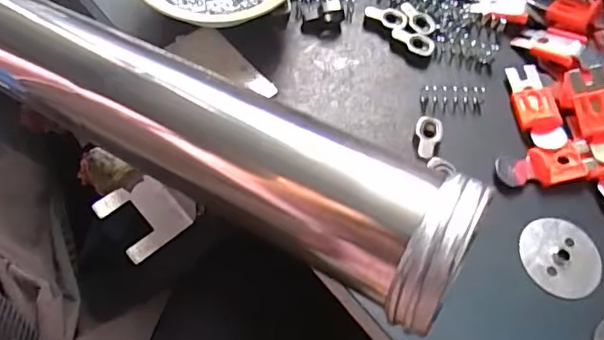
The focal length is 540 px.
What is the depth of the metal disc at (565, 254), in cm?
31.5
